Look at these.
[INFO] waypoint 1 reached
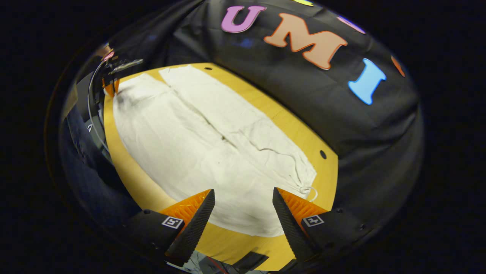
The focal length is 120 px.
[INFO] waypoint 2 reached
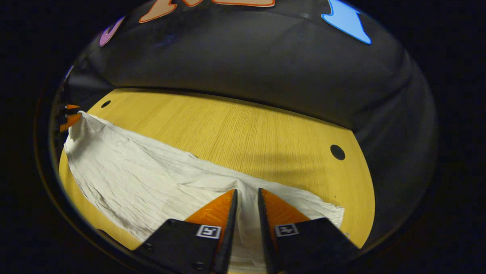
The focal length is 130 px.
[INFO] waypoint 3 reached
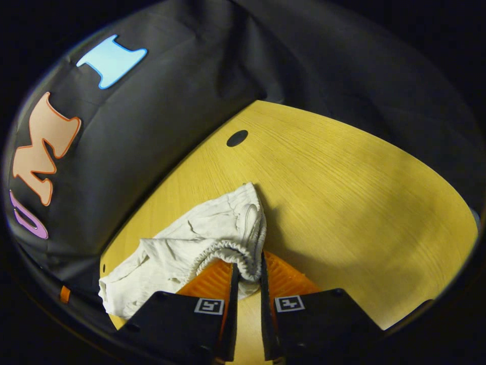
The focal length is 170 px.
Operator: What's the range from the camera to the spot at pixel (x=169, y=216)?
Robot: About 292 millimeters
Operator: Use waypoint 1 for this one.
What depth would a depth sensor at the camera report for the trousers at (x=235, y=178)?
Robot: About 254 millimeters
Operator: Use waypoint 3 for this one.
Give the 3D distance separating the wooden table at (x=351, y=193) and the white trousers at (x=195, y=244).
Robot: About 192 millimeters
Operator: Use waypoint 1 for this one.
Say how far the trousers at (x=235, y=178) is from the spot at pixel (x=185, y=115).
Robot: About 252 millimeters
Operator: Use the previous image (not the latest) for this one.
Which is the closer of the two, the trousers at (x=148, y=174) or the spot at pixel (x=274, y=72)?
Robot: The trousers at (x=148, y=174)
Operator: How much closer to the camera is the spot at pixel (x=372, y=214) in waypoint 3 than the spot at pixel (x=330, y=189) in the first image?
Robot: 222 millimeters
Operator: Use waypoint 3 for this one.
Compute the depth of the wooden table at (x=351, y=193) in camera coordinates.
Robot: About 138 millimeters
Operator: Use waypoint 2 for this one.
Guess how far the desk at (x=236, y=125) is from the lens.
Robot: About 279 millimeters
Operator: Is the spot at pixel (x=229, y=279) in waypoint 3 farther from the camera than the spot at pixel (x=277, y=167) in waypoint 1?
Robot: No
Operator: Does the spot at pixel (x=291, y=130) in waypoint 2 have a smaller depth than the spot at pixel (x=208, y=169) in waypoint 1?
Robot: No
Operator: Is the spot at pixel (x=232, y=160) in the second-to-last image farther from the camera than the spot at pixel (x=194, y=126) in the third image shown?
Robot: No
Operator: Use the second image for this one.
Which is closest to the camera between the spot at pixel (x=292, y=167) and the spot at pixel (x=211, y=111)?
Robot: The spot at pixel (x=292, y=167)
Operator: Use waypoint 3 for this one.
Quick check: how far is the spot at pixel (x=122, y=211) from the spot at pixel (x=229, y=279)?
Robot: About 491 millimeters
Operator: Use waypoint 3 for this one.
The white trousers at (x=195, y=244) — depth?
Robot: About 183 millimeters
